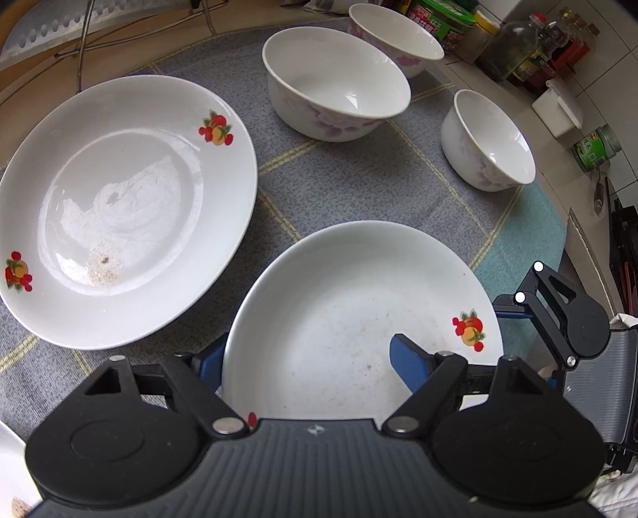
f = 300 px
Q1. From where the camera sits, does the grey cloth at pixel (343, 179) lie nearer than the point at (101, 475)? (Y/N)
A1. N

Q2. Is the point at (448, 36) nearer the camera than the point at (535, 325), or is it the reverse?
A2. the point at (535, 325)

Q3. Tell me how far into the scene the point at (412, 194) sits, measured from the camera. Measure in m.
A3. 0.220m

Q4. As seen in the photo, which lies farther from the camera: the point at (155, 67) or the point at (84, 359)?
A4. the point at (155, 67)

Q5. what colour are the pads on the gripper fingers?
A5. They're blue.

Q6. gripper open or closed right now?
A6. It's open, with a wide gap between the blue-padded fingers.

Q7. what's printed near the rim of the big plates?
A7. small clusters of red and yellow fruit

